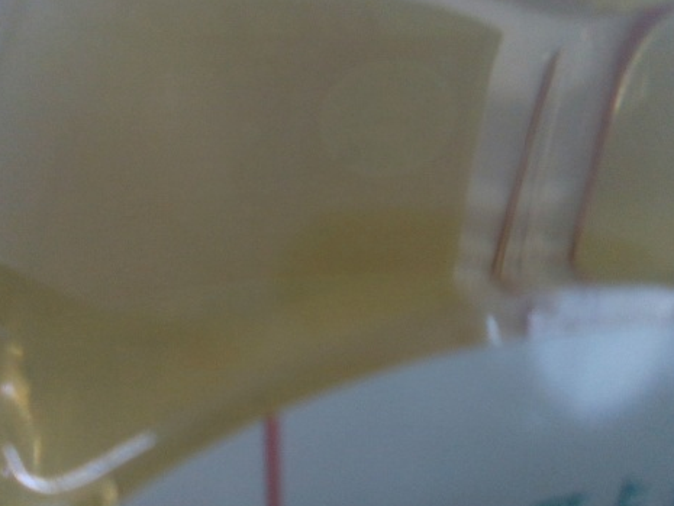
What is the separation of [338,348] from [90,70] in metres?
0.127

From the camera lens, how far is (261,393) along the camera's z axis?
193 mm

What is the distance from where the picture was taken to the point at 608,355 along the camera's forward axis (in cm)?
22.3

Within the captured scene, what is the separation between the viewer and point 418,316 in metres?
0.216

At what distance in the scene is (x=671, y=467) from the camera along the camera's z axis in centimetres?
19.1

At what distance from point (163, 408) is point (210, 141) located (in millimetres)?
147

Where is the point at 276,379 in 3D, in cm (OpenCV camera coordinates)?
(-1.8, 3.8, 19.6)

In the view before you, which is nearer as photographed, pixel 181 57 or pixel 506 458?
pixel 506 458

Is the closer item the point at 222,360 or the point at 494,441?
the point at 494,441

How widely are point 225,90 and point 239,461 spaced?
13.2cm

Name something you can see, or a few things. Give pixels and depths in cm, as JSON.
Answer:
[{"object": "yellow-drink bottle", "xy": [290, 241], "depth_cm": 22.6}]

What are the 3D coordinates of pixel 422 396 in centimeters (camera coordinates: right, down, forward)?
(2.6, 4.4, 20.3)

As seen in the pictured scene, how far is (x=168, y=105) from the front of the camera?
0.758ft

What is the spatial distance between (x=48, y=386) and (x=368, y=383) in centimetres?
9.2

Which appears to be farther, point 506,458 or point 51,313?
point 51,313

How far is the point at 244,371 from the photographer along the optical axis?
195 millimetres

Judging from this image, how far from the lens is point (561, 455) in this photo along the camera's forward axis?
0.088 metres

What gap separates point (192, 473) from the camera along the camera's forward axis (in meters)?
0.176
